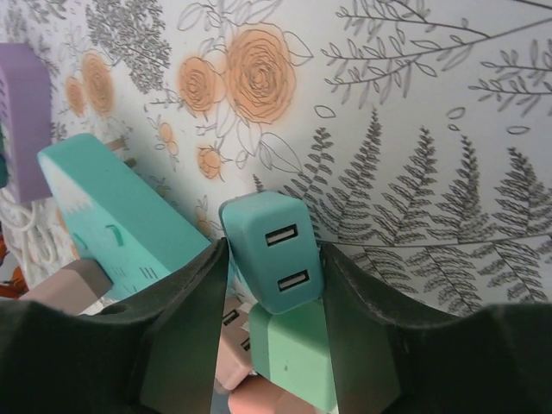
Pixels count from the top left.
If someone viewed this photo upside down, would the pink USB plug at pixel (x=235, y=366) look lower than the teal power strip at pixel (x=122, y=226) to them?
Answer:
no
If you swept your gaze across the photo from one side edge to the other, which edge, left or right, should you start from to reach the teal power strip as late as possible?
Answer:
right
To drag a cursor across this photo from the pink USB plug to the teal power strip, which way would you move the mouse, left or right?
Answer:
left
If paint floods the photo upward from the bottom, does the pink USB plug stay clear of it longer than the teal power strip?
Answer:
no
